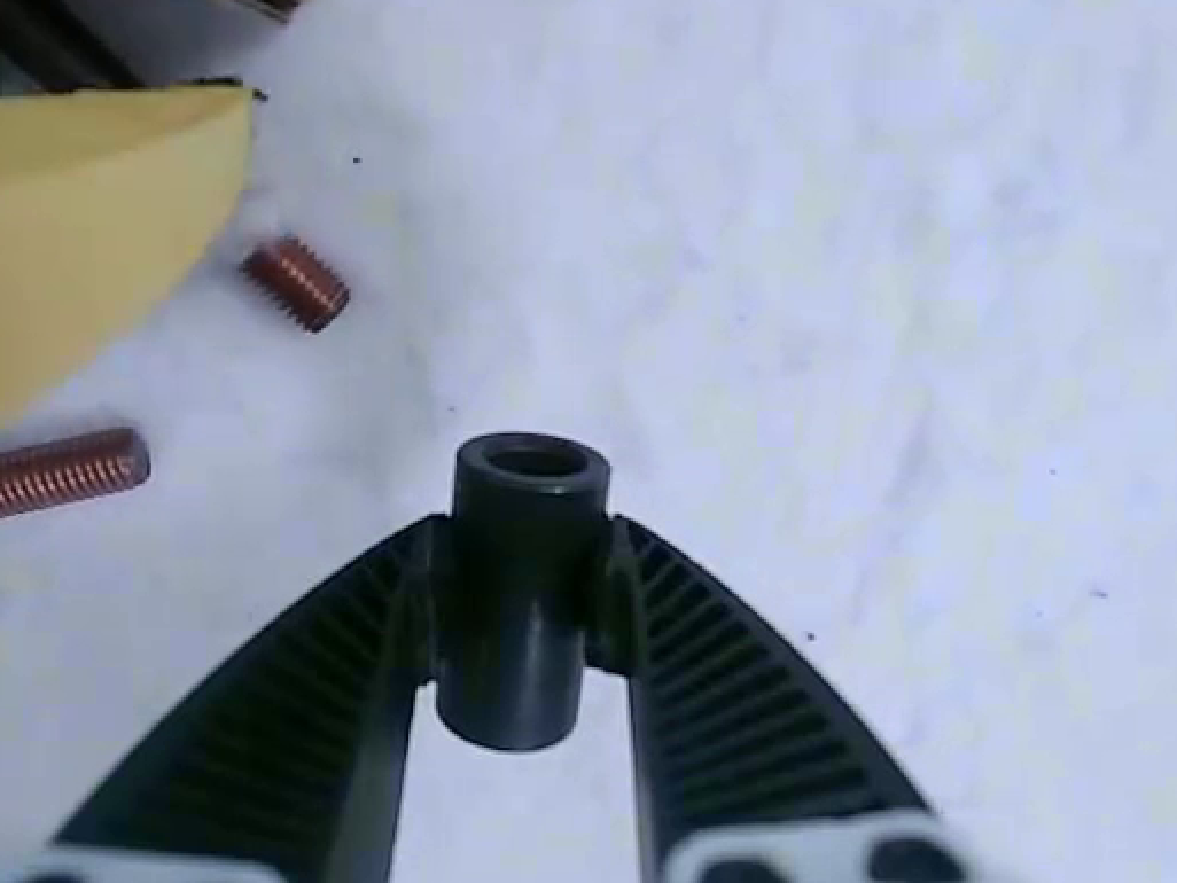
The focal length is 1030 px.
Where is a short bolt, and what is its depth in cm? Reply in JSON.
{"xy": [297, 285], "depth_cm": 14.8}
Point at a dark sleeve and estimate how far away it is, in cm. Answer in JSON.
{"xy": [526, 641], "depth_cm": 12.6}
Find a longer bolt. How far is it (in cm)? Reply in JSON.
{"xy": [44, 475], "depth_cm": 15.1}
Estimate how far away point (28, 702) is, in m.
0.169
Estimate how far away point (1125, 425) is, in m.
0.165
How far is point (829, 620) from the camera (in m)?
0.172
